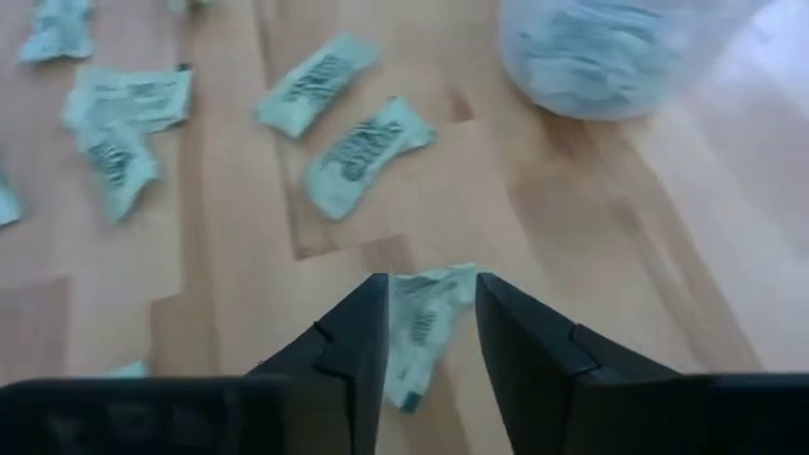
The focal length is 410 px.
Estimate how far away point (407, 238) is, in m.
0.159
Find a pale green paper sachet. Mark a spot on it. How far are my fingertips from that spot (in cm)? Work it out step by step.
Where the fingertips would meet: at (442, 295), depth ~ 10.9 cm
Pale green paper sachet: at (114, 149), depth ~ 17.8 cm
Forward = object depth - fingertip depth = 17.8 - 10.9 = 6.9 cm
Right of the fingertips ~ -13.6 cm
Down from the fingertips ~ -5.1 cm
Straight-line distance = sqrt(forward**2 + right**2 + down**2) = sqrt(6.9**2 + (-13.6)**2 + (-5.1)**2) = 16.1 cm
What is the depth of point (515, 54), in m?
0.172
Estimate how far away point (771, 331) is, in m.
0.137
